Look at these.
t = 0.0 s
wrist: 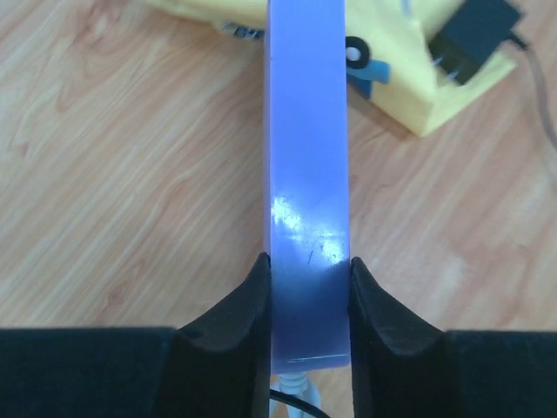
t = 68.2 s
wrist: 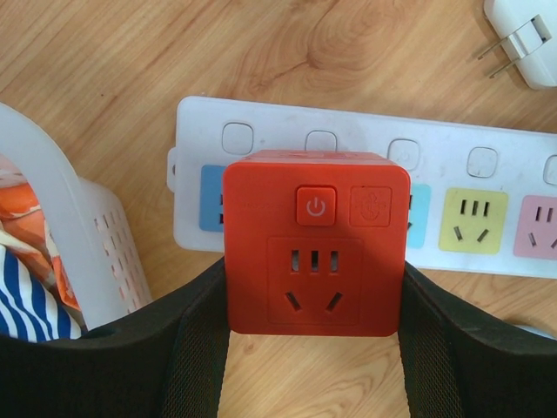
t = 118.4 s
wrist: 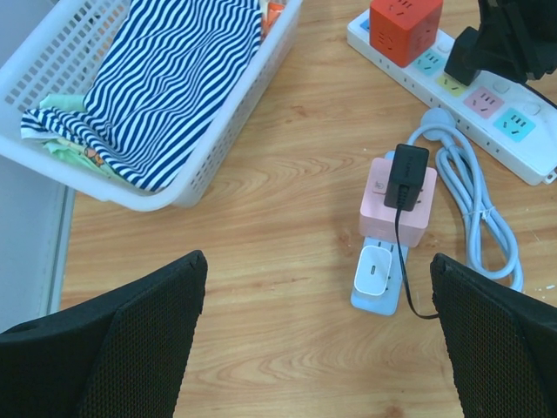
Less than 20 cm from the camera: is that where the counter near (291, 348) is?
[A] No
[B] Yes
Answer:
[A]
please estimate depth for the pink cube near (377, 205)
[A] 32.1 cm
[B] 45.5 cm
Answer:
[A]
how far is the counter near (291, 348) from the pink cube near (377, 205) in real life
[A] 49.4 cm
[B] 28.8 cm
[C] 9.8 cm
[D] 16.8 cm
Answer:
[D]
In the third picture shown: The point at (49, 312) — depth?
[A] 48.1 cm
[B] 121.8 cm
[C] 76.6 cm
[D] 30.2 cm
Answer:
[A]
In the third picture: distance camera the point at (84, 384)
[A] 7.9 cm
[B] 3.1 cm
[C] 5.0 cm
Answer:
[A]
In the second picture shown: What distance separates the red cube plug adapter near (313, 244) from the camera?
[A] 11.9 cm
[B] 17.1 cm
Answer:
[A]
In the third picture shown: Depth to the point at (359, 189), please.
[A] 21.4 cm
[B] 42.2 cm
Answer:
[B]
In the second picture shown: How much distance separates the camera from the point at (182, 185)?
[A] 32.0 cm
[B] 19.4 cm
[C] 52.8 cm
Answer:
[B]
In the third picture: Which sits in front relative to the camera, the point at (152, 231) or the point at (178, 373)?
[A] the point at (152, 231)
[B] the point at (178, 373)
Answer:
[B]
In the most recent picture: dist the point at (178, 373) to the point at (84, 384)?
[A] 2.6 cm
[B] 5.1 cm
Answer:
[B]
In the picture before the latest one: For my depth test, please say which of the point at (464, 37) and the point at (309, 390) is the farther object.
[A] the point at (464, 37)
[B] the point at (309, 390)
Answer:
[B]
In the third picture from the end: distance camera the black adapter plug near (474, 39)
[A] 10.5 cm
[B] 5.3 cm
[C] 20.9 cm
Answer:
[C]
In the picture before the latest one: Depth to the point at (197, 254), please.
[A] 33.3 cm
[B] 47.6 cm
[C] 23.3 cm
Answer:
[C]
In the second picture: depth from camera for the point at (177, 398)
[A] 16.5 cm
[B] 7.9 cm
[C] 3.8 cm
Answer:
[B]
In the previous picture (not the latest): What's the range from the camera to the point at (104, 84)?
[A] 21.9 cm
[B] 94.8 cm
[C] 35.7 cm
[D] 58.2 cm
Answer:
[A]
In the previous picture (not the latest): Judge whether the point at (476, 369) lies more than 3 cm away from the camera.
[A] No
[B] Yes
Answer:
[B]
